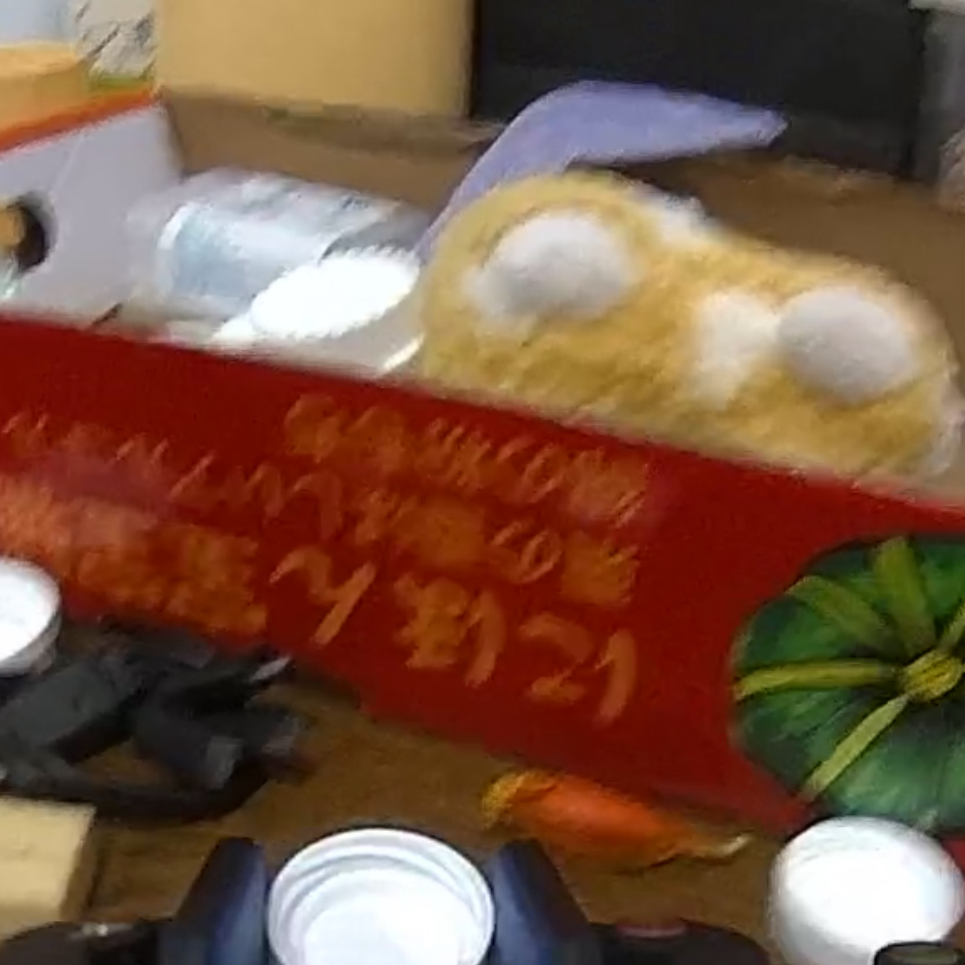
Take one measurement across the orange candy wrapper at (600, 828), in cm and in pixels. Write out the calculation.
Physical span: about 4.1 cm
Edge pixels: (485, 792), (714, 864)
Span in pixels = sqrt((714 - 485)^2 + (864 - 792)^2) = 240 px
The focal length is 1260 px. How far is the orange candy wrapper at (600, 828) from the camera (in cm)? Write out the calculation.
Depth = focal length * physical span / span in pixels = 1260 * 4.1 / 240 = 21.5 cm
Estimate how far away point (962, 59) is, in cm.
45.6
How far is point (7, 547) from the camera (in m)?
0.251
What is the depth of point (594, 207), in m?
0.209
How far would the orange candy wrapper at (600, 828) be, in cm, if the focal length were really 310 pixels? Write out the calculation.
Depth = focal length * physical span / span in pixels = 310 * 4.1 / 240 = 5.3 cm
